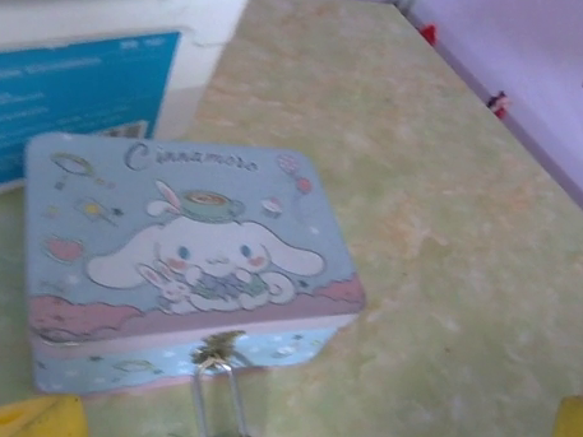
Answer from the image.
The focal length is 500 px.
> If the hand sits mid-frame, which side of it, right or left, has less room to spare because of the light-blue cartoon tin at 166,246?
left
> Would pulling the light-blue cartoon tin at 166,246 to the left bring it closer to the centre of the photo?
no
